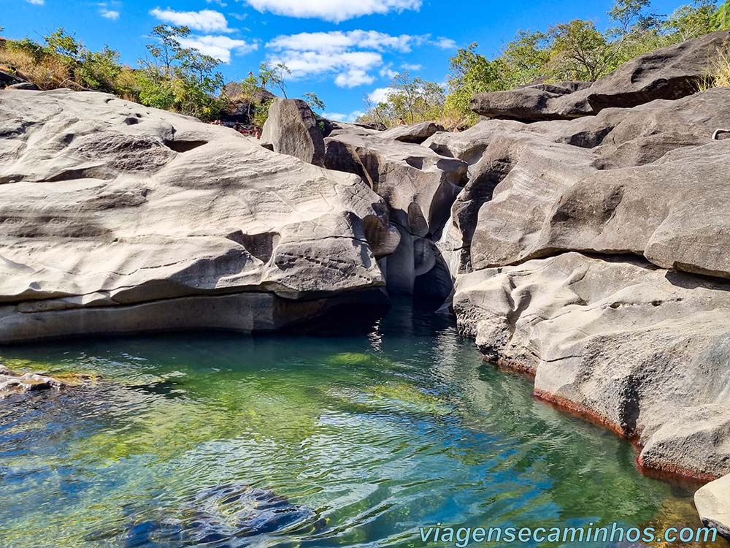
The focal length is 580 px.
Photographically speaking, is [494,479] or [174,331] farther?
[174,331]

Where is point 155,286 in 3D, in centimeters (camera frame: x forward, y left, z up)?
(1040, 376, -23)

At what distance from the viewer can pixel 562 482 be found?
221 inches

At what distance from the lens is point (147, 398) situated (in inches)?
308

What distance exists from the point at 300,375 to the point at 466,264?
6.04 meters

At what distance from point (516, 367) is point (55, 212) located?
897cm

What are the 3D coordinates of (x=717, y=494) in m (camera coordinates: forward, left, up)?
(4.61, -2.80, -1.75)

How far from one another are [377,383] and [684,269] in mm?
4410

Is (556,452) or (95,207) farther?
(95,207)

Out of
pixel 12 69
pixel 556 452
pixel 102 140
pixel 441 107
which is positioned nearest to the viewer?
pixel 556 452

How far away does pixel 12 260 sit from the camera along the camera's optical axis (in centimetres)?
1038

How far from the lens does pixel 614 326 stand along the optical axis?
733cm

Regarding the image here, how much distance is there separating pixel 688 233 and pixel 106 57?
22.6 m

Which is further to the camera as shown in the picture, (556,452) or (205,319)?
(205,319)

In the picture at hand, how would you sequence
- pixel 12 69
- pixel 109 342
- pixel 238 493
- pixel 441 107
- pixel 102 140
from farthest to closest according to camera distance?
pixel 441 107 → pixel 12 69 → pixel 102 140 → pixel 109 342 → pixel 238 493

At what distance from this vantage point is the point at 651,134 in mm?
11156

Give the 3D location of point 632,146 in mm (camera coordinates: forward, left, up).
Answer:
(11039, -5100, 2428)

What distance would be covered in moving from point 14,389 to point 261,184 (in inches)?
249

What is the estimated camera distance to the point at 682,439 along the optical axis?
5.43m

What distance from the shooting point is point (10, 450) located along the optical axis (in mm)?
6047

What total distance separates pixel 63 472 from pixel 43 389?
2.51 m

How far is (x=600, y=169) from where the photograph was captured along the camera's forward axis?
11.0 metres

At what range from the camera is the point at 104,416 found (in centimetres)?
711
